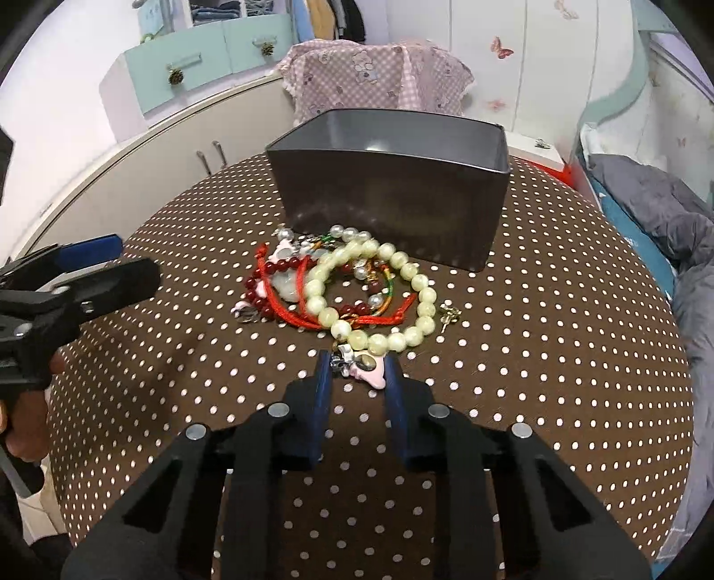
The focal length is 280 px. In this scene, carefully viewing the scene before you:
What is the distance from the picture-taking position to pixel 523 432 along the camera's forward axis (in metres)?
0.062

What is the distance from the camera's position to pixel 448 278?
156mm

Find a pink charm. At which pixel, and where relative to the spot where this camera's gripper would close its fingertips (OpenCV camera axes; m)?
(368,366), offset (0.005, -0.003, -0.010)

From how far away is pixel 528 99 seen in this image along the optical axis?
96.6 centimetres

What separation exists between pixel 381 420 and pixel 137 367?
0.154 m

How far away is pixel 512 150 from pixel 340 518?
1.405 meters

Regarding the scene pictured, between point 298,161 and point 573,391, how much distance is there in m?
0.197

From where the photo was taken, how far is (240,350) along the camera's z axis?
0.451 feet

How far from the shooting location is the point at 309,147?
0.607ft

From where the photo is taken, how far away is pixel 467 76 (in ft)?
3.120

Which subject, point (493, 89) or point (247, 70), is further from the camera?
point (493, 89)

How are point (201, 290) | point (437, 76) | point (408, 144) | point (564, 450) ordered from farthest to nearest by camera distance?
1. point (437, 76)
2. point (408, 144)
3. point (201, 290)
4. point (564, 450)

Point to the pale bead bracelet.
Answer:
(379, 295)

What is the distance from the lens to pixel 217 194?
0.256 metres

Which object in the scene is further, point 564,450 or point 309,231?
point 309,231

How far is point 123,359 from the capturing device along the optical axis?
0.135 meters

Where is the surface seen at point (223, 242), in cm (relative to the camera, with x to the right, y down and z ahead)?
(-10.5, -4.0, 20.0)

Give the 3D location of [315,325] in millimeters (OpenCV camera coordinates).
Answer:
(-20, 17, 139)

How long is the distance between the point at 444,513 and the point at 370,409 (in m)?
0.071
